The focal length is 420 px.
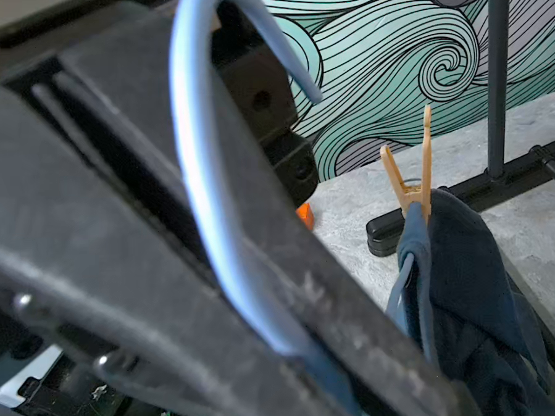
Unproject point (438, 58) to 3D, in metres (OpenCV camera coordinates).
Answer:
(0.253, -0.220, 0.602)

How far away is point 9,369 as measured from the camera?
114mm

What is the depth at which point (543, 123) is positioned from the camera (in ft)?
1.972

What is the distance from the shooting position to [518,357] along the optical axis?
29.7 centimetres

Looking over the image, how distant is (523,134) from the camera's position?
1.978 ft

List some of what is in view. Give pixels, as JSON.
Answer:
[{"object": "peach clothespin", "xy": [419, 195]}]

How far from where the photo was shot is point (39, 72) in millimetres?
75

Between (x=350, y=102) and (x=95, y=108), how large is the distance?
60.0 centimetres

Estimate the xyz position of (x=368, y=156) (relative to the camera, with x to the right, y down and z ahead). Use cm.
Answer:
(16.2, -8.4, 70.2)

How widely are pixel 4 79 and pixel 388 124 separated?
2.115 feet

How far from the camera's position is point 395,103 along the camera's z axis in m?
0.644

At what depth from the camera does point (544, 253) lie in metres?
0.458

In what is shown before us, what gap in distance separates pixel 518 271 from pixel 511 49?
36.6cm

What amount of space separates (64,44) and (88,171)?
2.6 cm

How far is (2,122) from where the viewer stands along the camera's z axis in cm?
7.0
